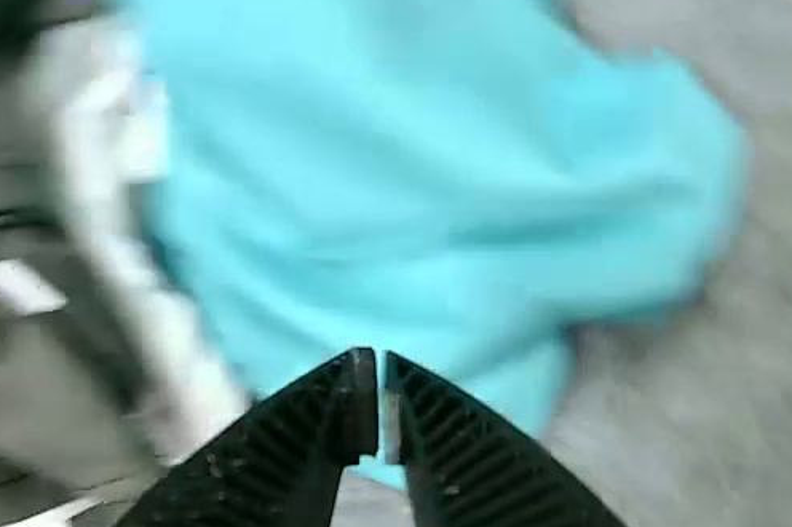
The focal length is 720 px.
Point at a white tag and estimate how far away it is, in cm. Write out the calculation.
Pixel: (10, 280)
Edge pixels: (5, 302), (29, 268)
Apparent size = √((29 − 5)² + (302 − 268)²) = 42 px
True size ≈ 1.0 cm
Distance from the camera = focal length × true size ÷ apparent size = 720 × 1.0 ÷ 42 = 17.1 cm
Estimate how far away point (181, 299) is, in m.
0.235
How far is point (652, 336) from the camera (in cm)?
24.2
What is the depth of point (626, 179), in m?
0.227
